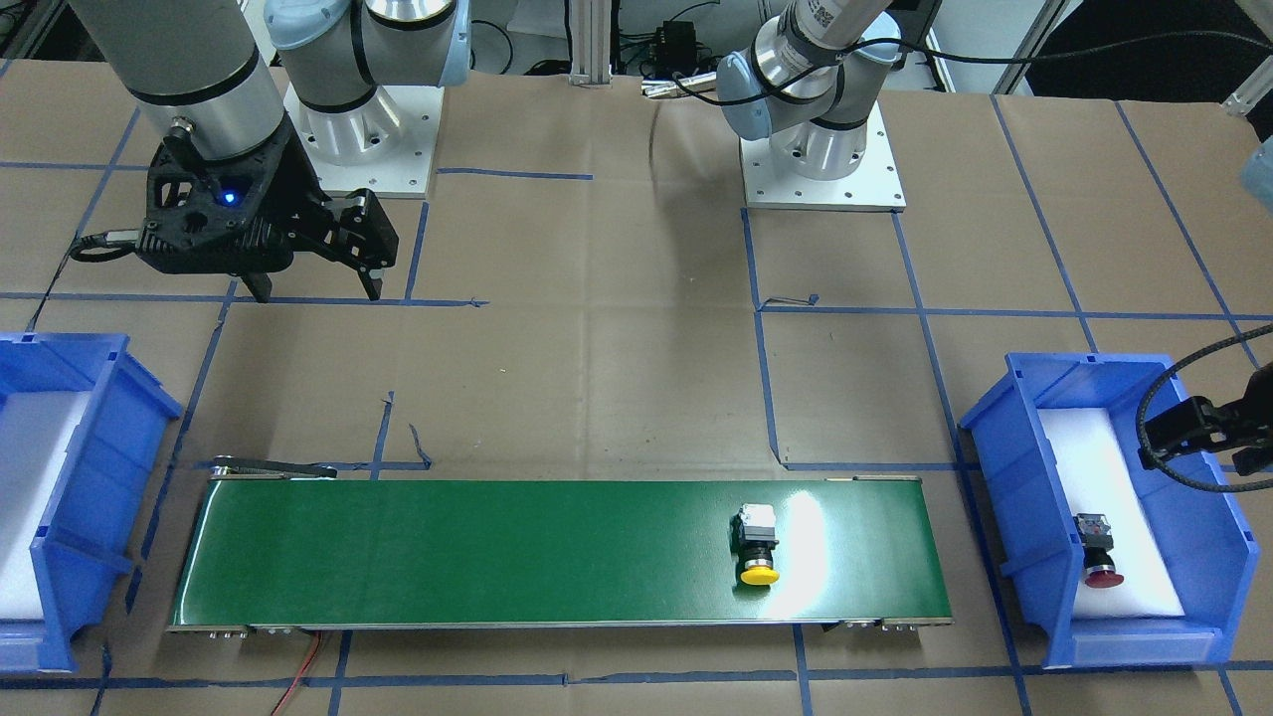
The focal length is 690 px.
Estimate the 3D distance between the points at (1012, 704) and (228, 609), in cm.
82.0
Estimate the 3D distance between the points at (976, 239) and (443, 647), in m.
0.943
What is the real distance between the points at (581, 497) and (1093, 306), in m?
0.810
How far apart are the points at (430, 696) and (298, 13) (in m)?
0.838
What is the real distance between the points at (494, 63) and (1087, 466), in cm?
207.3
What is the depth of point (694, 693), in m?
0.735
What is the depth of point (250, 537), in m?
0.722
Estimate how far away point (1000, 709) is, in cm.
74.2
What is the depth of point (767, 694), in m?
0.738
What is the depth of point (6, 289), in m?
0.941
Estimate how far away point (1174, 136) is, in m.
1.222
